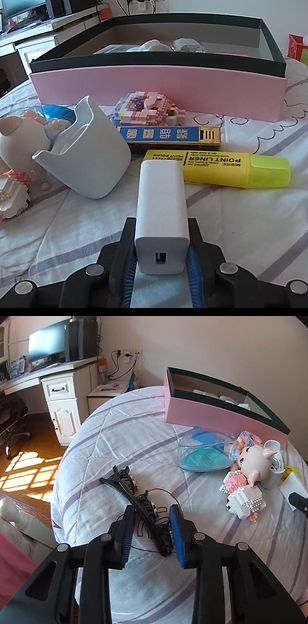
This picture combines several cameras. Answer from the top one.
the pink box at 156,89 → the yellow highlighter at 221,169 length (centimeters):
11.0
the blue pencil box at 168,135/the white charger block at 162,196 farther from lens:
blue pencil box
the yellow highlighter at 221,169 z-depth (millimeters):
148
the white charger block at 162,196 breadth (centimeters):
2.2
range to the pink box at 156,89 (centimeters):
21.6
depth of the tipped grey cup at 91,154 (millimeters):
139
